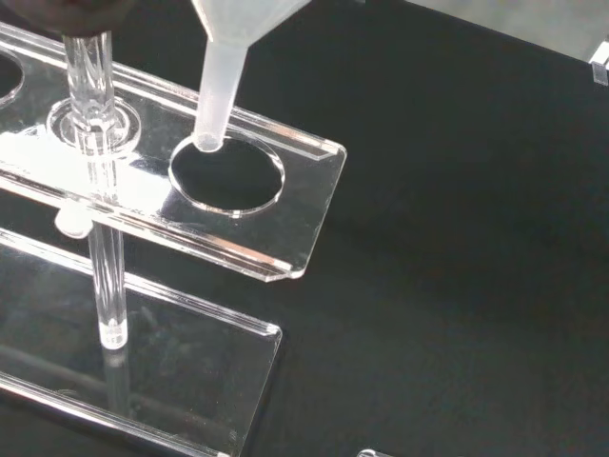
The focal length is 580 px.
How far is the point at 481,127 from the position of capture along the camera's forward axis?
0.603m

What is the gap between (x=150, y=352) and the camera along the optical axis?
1.230ft

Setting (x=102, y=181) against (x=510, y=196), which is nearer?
(x=102, y=181)

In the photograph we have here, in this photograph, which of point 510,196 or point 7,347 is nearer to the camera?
point 7,347

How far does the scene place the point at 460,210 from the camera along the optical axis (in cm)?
51.7

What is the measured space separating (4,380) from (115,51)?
0.335m

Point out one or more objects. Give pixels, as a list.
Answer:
- funnel stem [217, 94]

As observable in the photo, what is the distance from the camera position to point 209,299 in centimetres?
40.8

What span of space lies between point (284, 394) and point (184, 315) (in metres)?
0.086

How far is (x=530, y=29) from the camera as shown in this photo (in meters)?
0.788

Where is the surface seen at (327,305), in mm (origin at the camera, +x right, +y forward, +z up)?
(15, 425, -56)

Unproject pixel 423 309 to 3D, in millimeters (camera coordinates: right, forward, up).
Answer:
(88, 441, -61)

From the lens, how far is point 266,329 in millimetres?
402

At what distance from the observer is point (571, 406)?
41.5cm

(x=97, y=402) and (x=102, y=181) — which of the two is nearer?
(x=102, y=181)

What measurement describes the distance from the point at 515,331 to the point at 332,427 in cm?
16.9

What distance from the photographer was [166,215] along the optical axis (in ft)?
0.699

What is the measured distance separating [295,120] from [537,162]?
0.805 feet
